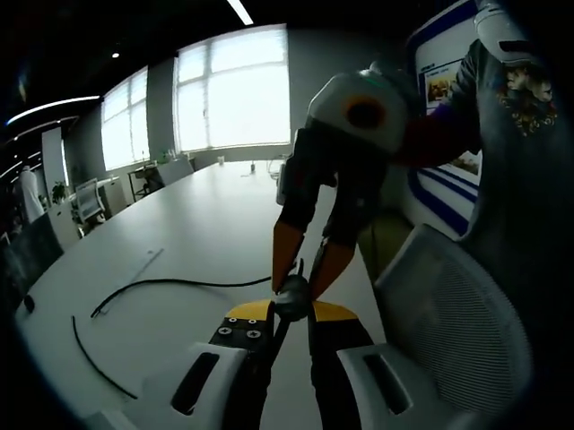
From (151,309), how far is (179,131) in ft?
10.183

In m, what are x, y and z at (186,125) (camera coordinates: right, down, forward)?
(-1.650, -1.442, 2.438)

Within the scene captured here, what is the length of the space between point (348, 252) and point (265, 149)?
7.978ft

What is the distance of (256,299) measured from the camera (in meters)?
0.339

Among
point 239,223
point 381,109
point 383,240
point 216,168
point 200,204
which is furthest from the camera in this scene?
point 383,240

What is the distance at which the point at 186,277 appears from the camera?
385 millimetres

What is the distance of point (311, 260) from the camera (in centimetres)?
45.2

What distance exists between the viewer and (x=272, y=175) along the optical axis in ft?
4.252

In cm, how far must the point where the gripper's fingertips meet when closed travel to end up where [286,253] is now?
3.6

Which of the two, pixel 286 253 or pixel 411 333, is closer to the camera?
pixel 286 253

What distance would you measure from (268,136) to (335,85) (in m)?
2.463

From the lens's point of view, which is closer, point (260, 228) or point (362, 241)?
point (260, 228)

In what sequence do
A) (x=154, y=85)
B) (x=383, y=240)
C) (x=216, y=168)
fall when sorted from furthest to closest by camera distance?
(x=154, y=85)
(x=383, y=240)
(x=216, y=168)

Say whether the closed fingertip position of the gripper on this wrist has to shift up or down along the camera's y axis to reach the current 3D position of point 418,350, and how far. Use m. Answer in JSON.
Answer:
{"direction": "down", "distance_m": 0.147}

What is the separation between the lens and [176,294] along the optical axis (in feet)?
1.094

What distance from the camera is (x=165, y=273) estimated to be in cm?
38.9

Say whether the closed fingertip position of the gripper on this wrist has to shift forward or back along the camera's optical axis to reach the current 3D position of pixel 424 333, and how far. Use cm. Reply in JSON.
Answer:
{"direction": "forward", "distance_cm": 8.0}

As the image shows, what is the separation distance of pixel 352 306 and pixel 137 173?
3552mm

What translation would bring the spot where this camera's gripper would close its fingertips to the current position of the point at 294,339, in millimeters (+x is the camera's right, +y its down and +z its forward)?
(3, 140, 144)

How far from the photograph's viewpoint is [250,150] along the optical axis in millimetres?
2393

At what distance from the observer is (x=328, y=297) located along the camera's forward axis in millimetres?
340

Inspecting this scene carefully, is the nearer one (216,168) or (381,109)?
(381,109)

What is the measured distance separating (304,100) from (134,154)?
348.4 cm

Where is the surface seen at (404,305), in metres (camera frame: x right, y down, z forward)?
(0.200, 0.155, 0.262)

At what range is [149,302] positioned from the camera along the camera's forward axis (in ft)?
0.974

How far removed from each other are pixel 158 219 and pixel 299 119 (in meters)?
1.997

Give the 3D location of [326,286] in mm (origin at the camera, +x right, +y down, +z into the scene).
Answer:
(26, 49, 126)
